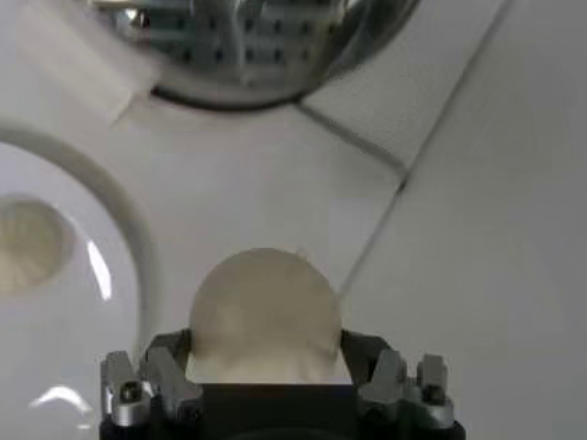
Tell me the distance from the viewpoint to the spot at x=123, y=327. Answer: around 0.480 metres
Tell me the distance from the viewpoint to the spot at x=494, y=400. Answer: around 0.618 metres
Tell me the distance from the viewpoint to the spot at x=13, y=170. Answer: around 0.418 metres
